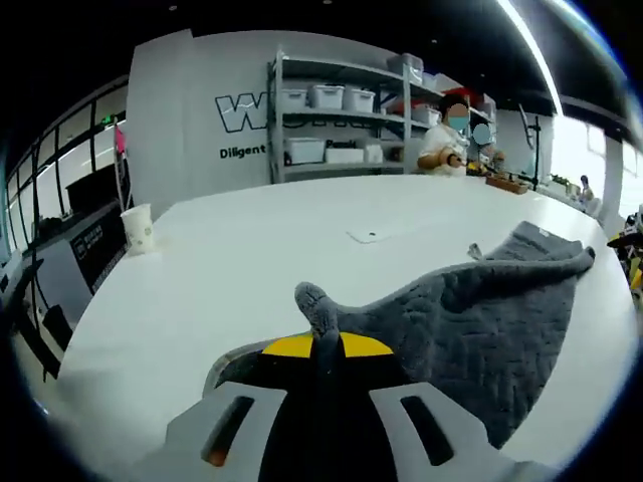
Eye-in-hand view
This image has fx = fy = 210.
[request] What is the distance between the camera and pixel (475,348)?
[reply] 12.1 centimeters from the camera.
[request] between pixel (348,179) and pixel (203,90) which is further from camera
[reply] I think pixel (203,90).
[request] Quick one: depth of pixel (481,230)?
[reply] Somewhere near 36.0 centimeters.
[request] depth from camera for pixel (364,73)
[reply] Roughly 187.3 centimeters from the viewpoint.
